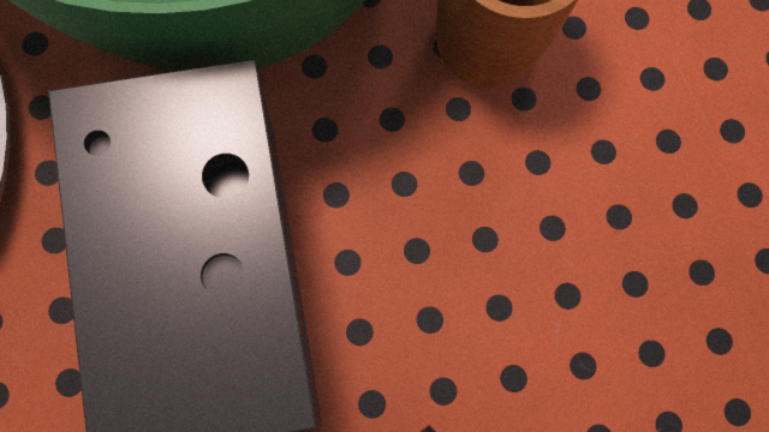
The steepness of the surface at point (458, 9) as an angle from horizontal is 90°.
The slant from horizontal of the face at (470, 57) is 87°.
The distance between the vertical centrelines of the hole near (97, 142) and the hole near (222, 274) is 6 cm.
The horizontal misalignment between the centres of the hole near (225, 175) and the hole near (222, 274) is 3 cm.
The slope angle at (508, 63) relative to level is 87°.
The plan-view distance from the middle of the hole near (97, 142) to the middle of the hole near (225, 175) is 4 cm.
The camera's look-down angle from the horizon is 77°.
